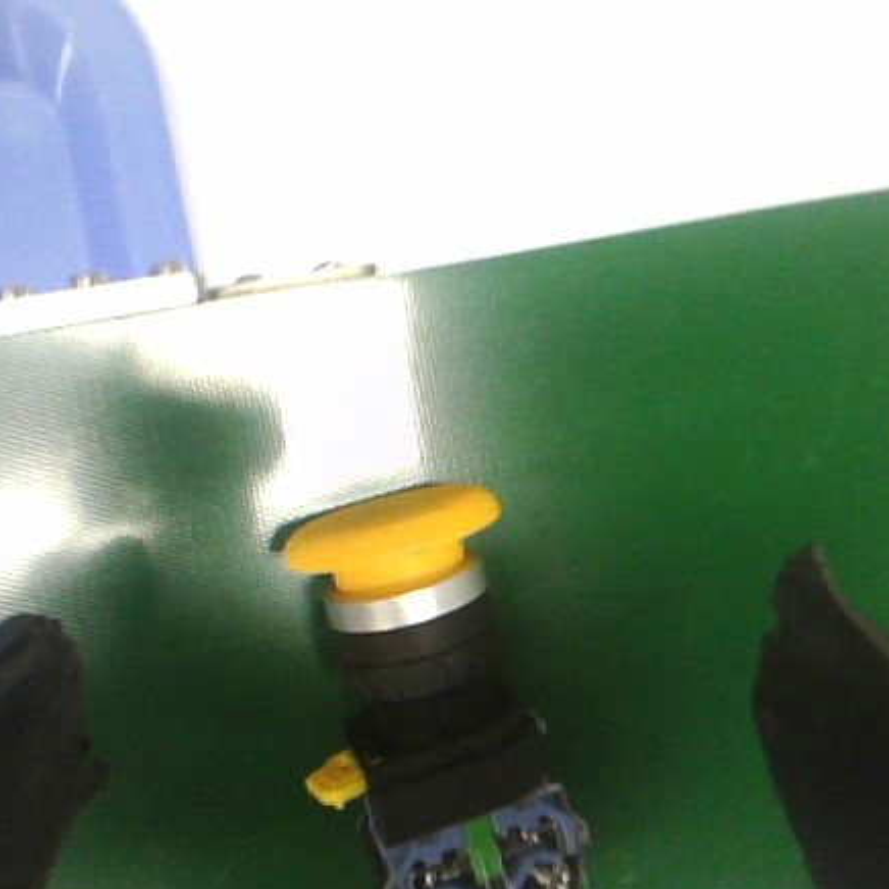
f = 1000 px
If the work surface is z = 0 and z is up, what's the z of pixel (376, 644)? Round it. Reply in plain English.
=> Measured up from the work surface, pixel (376, 644) is at 2 centimetres.
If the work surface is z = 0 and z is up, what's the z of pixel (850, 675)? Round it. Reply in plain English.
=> Measured up from the work surface, pixel (850, 675) is at 11 centimetres.
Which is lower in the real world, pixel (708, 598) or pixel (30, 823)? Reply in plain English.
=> Of pixel (708, 598) and pixel (30, 823), pixel (708, 598) is lower.
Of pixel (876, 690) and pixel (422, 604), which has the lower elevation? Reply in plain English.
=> Of pixel (876, 690) and pixel (422, 604), pixel (422, 604) is lower.
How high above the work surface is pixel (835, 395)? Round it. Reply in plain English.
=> Relative to the work surface, the height of pixel (835, 395) is 0 centimetres.
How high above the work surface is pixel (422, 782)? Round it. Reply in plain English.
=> Relative to the work surface, the height of pixel (422, 782) is 3 centimetres.
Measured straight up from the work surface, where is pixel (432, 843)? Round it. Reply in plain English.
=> Pixel (432, 843) is 3 centimetres above the work surface.
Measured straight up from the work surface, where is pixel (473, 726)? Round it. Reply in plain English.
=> Pixel (473, 726) is 2 centimetres above the work surface.
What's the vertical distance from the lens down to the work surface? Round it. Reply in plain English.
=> The camera is 19 centimetres above the work surface.
